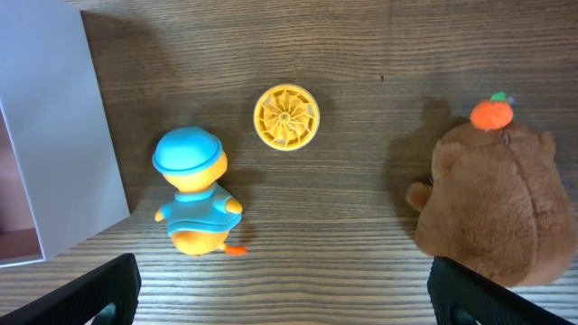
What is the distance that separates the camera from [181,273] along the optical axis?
282mm

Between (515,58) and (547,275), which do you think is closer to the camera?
(547,275)

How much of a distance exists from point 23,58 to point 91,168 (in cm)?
9.0

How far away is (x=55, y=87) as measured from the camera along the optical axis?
0.711 ft

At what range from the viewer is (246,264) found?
27.5 centimetres

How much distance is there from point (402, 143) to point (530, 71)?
0.112 meters

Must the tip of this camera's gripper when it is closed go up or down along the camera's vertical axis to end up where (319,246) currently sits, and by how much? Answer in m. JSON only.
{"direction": "down", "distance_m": 0.042}

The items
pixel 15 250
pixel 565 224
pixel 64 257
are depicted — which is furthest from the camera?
pixel 64 257

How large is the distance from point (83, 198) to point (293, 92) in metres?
0.185

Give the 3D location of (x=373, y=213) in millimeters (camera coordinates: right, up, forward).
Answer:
(77, -46, 257)

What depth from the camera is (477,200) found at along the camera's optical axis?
0.600 ft

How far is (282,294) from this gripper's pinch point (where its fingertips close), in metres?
0.203

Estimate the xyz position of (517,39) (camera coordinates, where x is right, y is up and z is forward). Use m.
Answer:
(0.181, 0.096, 0.227)

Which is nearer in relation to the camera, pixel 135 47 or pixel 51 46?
pixel 51 46

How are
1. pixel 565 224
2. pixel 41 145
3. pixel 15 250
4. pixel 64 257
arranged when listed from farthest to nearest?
pixel 64 257 > pixel 15 250 > pixel 41 145 > pixel 565 224

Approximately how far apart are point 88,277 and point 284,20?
227 millimetres

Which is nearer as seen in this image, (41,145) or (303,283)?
(41,145)

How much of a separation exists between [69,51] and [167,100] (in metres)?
0.082

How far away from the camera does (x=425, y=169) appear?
0.248 metres

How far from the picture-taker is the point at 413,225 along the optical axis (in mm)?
255

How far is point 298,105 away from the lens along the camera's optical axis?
226mm

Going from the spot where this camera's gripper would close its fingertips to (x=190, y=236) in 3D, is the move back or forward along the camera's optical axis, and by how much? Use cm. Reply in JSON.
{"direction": "forward", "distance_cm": 13.2}

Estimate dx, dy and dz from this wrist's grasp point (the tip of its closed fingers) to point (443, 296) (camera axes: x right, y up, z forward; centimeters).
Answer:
(4.7, -0.5, -0.8)

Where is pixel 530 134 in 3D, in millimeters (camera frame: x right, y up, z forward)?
(160, 18, 190)

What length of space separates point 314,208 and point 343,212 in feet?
0.084

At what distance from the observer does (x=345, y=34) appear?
9.38 inches

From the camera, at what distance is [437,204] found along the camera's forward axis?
209 millimetres
